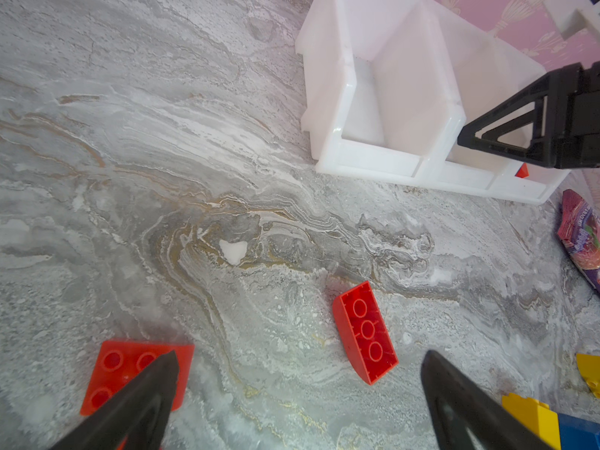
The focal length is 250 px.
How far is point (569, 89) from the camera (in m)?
0.182
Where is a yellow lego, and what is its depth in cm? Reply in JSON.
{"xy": [531, 411], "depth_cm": 24.4}
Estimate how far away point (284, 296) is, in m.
0.201
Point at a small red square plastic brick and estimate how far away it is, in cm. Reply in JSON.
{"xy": [356, 311], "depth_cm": 20.6}
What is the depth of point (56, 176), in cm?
16.0
